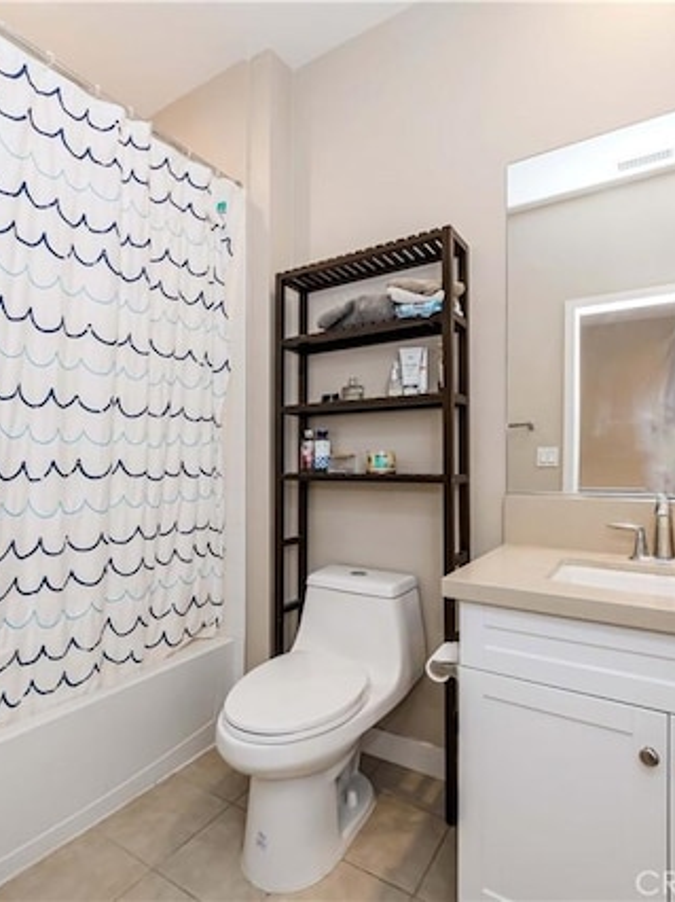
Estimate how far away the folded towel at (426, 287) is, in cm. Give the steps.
Opposite edges: (386, 284), (466, 289)
True size ≈ 25.6 cm
Size in pixels = √((466 - 386)² + (289 - 284)²) = 80 px
Focal length ≈ 520 px
Depth = focal length · true size / size in pixels = 520 · 25.6 / 80 = 166.4 cm
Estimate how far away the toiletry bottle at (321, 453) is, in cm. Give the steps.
Opposite edges: (322, 428), (321, 472)
True size ≈ 15.8 cm
Size in pixels = √((322 - 321)² + (472 - 428)²) = 44 px
Depth = focal length · true size / size in pixels = 520 · 15.8 / 44 = 186.7 cm
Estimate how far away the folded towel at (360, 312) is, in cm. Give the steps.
Opposite edges: (318, 319), (395, 304)
True size ≈ 26.7 cm
Size in pixels = √((395 - 318)² + (319 - 304)²) = 78 px
Depth = focal length · true size / size in pixels = 520 · 26.7 / 78 = 178.0 cm
